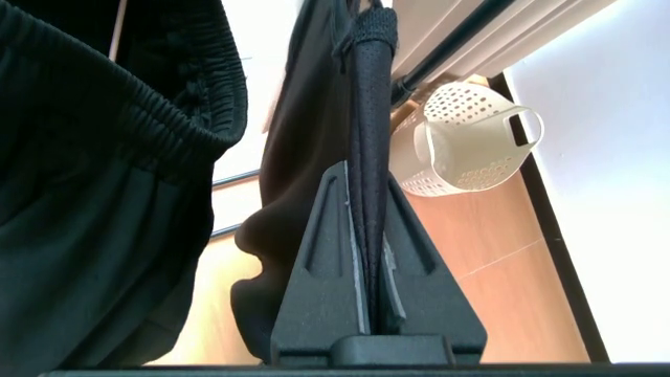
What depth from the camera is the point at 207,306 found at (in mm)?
1114

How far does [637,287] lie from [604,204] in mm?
333

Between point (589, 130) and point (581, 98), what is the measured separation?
0.416 feet

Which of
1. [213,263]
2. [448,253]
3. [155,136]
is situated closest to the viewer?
[155,136]

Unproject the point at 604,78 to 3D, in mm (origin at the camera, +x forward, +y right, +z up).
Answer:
(1219, 988, 406)

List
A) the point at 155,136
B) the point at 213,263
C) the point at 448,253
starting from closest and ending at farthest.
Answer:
the point at 155,136 < the point at 213,263 < the point at 448,253

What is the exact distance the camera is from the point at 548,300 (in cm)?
149.2

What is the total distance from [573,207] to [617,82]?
527mm

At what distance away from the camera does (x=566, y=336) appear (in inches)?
57.94

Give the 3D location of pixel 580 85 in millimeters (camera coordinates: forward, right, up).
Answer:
(1295, 957, 402)

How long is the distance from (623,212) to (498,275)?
0.52 meters

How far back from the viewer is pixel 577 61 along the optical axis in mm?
1275

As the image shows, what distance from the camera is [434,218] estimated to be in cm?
141.3

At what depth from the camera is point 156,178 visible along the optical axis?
18.7 centimetres

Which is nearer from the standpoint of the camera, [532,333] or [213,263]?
[213,263]

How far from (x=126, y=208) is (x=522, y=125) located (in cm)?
135.0

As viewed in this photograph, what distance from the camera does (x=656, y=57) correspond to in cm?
108.2

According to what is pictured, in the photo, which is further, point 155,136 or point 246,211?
point 246,211

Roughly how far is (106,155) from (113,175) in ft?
0.03

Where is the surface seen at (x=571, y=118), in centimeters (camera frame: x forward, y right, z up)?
(136.0, 96.6, 28.7)

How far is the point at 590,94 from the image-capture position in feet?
4.18

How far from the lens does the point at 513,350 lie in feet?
4.54

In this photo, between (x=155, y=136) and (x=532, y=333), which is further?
(x=532, y=333)
